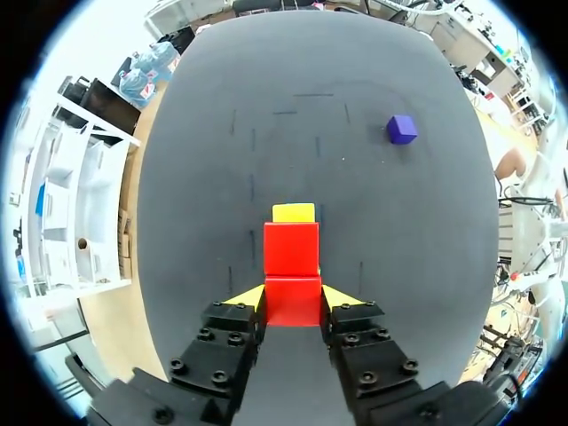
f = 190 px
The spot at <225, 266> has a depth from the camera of 0.223 m.
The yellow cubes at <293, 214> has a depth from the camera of 0.135 m.
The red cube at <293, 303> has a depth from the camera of 0.098 m.
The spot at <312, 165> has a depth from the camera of 0.225 m.
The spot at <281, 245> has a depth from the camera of 0.102 m.
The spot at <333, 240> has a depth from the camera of 0.217 m.
